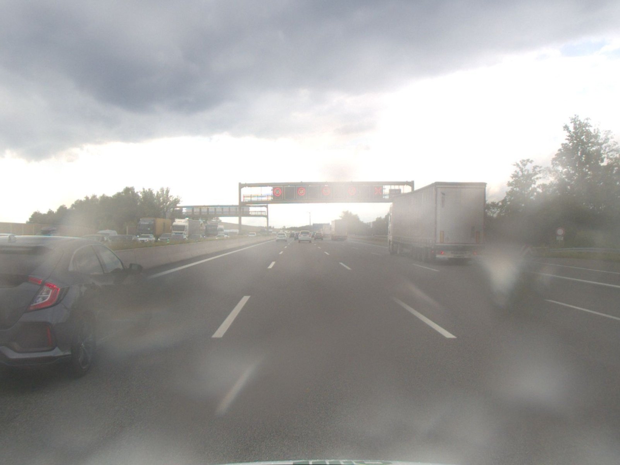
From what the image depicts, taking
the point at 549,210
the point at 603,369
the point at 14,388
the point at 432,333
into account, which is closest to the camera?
the point at 14,388

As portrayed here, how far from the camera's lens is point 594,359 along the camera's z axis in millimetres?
7842

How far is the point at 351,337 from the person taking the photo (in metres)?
9.36

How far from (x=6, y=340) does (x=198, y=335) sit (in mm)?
4661

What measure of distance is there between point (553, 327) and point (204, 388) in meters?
6.67

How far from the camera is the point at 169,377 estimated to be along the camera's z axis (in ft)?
21.9

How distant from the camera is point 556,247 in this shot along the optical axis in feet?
189

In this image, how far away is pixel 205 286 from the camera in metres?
17.7

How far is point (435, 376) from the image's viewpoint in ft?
22.2

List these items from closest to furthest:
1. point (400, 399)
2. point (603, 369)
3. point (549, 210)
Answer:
point (400, 399), point (603, 369), point (549, 210)

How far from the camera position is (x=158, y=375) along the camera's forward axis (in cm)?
675

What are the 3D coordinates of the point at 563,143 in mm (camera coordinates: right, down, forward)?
(26600, -8882, 65649)

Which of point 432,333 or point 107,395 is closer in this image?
point 107,395

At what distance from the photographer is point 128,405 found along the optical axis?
5.71 m

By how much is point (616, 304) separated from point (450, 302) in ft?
12.4

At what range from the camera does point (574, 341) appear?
29.8 feet

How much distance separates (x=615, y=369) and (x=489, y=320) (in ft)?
13.2

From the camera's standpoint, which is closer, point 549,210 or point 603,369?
point 603,369

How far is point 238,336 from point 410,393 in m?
3.74

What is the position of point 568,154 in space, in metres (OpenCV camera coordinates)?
(27.18, -7.79, 65.87)

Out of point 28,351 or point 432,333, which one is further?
point 432,333

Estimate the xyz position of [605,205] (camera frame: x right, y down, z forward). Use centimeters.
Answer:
(3101, -269, 6574)

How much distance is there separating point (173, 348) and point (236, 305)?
5080 millimetres
